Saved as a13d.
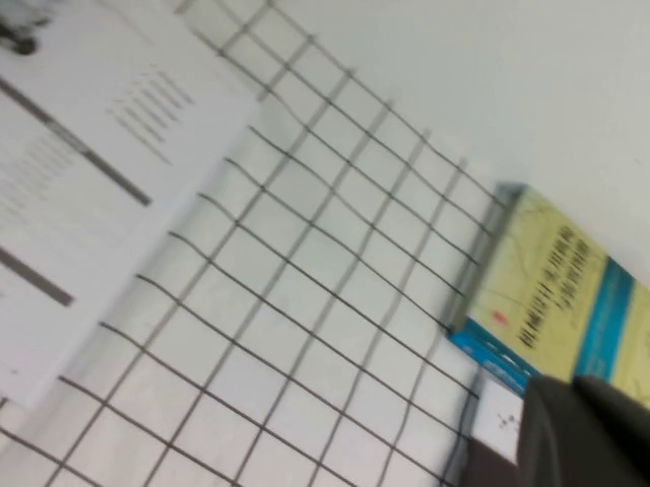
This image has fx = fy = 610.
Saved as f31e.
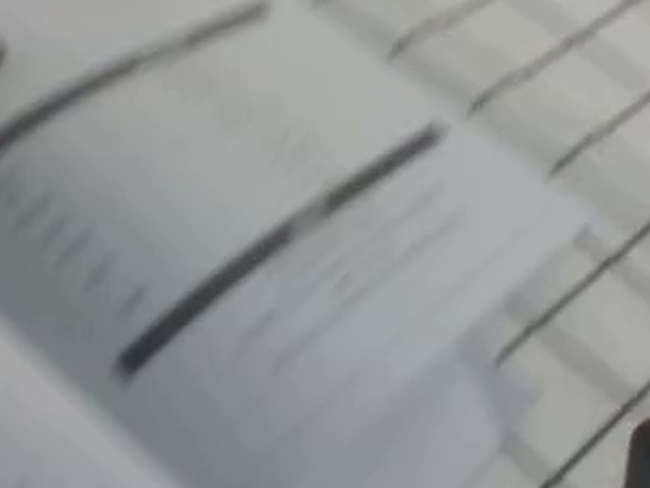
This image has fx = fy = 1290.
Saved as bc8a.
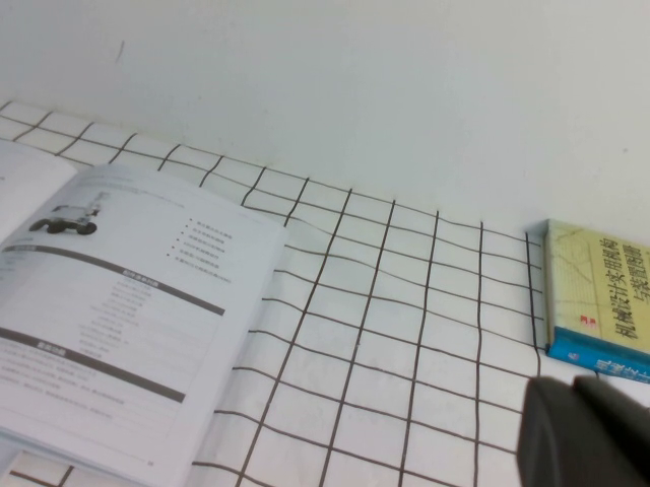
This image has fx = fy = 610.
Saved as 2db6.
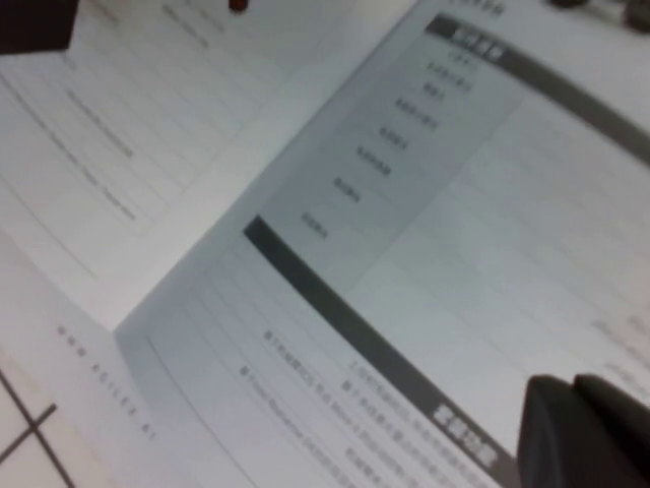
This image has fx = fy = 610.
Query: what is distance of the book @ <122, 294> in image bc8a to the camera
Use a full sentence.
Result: The distance from the camera to the book @ <122, 294> in image bc8a is 447 millimeters.
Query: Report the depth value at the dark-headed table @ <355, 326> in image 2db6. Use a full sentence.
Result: From the look of it, the dark-headed table @ <355, 326> in image 2db6 is 197 millimeters from the camera.
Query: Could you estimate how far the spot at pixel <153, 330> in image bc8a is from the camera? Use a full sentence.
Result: The range from the camera to the spot at pixel <153, 330> in image bc8a is 434 millimeters.
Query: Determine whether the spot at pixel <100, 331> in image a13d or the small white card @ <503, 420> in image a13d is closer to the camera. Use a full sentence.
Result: Between the small white card @ <503, 420> in image a13d and the spot at pixel <100, 331> in image a13d, the nearer to the camera turns out to be the spot at pixel <100, 331> in image a13d.
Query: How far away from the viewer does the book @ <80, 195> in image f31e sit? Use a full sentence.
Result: The camera is separated from the book @ <80, 195> in image f31e by 432 millimeters.
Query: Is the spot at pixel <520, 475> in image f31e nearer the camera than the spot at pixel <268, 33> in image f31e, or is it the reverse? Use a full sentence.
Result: Depth-wise, of the spot at pixel <520, 475> in image f31e and the spot at pixel <268, 33> in image f31e, the nearer is the spot at pixel <520, 475> in image f31e.
